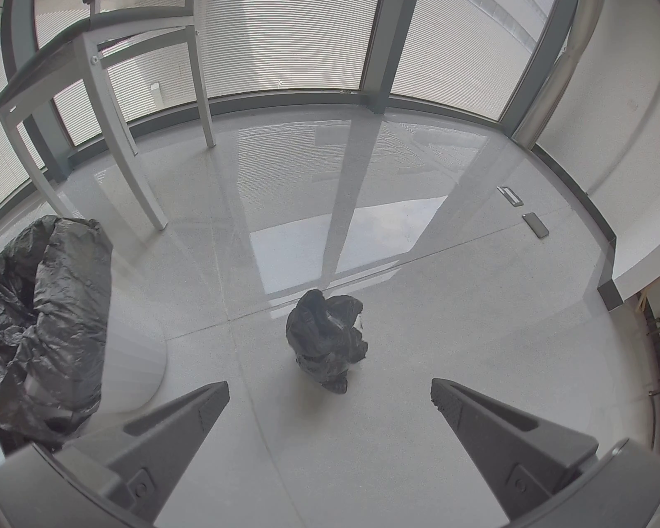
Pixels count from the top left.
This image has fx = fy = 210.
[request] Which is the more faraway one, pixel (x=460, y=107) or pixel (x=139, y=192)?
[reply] pixel (x=460, y=107)
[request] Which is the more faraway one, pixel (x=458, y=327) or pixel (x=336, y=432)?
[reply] pixel (x=458, y=327)
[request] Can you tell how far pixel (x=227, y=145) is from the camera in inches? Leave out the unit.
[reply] 24.6
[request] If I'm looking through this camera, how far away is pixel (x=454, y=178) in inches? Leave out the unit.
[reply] 28.0
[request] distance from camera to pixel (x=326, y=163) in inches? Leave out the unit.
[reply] 24.4
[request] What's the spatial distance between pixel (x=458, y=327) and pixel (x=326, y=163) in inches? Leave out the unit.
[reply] 22.1
